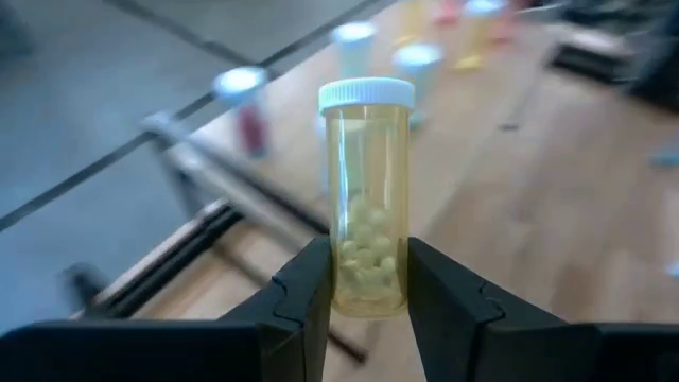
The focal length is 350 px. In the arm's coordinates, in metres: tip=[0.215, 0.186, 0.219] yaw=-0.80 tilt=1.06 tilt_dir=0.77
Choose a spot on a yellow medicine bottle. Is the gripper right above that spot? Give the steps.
Yellow medicine bottle: pixel (368, 212)
Going straight down, the gripper lands at: (373, 253)
Offset right in the image ≈ -0.003 m
Offset up in the image ≈ 0.000 m
Image right, in the arm's axes = (cos(yaw), sin(yaw)) = (cos(-0.80), sin(-0.80)) = (0.697, -0.717)
Image up, in the arm's axes = (-sin(yaw), cos(yaw)) = (0.717, 0.697)
Move = offset right × image right + offset up × image up = -0.003 × (0.697, -0.717) + 0.000 × (0.717, 0.697) = (-0.002, 0.002) m
Target = tip + move = (0.215, 0.186) + (-0.002, 0.002) = (0.213, 0.188) m
Length of the move = √((-0.002)² + 0.002²) = 0.003 m
Lined up (within 0.02 m)? 0.003 < 0.02, so yes
